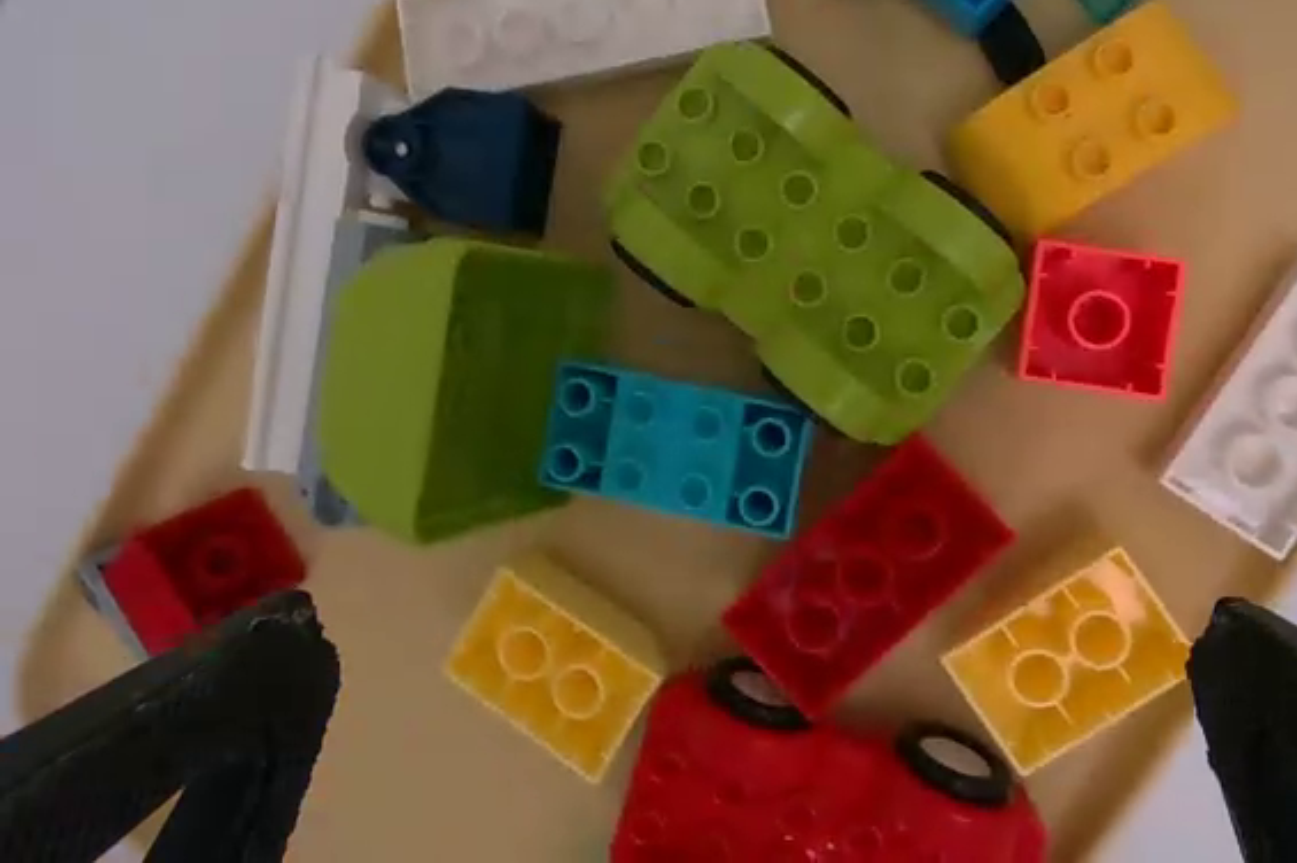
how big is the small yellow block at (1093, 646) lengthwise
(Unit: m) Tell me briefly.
Looks like 0.047 m.
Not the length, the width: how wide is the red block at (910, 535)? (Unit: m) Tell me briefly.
About 0.032 m.
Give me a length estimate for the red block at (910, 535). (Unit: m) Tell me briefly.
Best guess, 0.064 m.
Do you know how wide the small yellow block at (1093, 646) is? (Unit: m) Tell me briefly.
Somewhere near 0.031 m.
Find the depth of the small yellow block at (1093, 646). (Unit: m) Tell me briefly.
Maybe 0.199 m.
